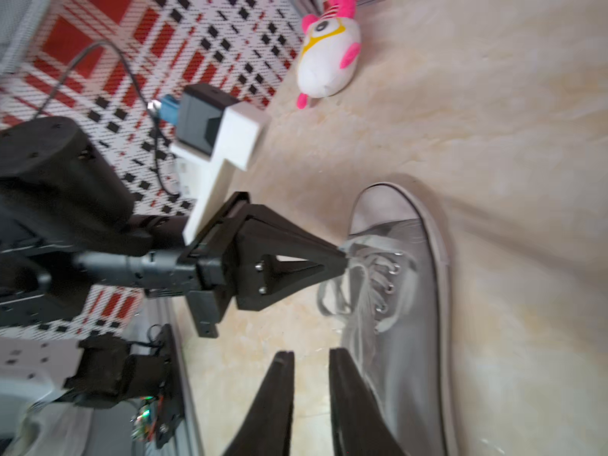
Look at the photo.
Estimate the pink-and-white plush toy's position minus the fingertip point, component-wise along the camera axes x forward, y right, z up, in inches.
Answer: (11.3, 1.4, 11.9)
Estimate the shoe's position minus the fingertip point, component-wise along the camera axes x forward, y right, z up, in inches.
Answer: (4.1, 2.7, -0.4)
